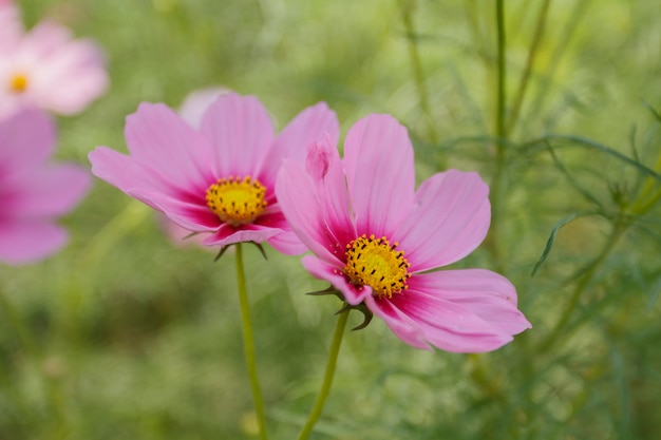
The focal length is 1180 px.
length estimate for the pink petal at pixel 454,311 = 3.5 cm.
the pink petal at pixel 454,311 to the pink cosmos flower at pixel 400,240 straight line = 3.1 cm.
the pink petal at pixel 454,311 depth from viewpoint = 26.5 cm.
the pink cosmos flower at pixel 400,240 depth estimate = 29.0 cm.
